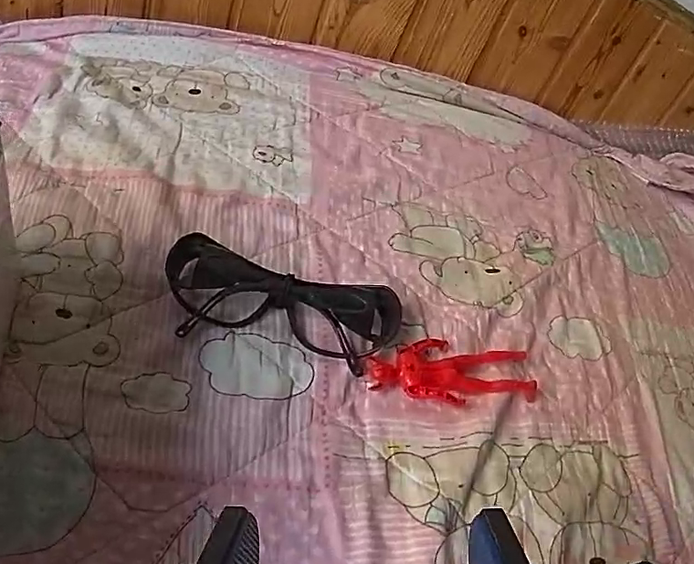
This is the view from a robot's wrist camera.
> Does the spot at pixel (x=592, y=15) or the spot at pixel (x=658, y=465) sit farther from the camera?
spot at pixel (x=592, y=15)
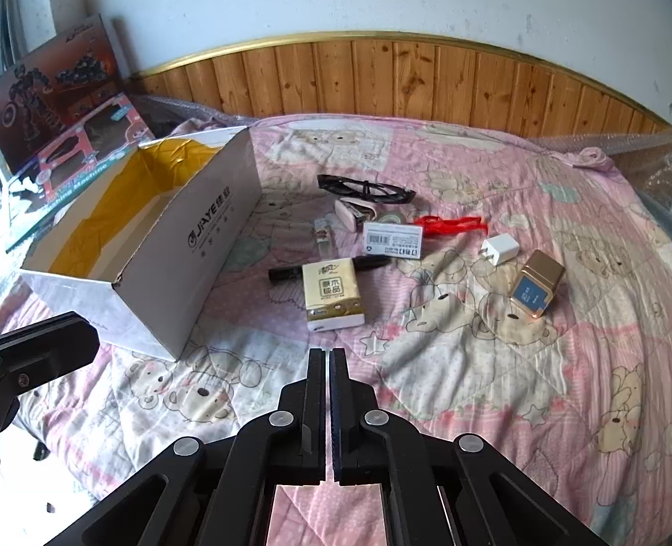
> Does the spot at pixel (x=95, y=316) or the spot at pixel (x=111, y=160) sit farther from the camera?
spot at pixel (x=111, y=160)
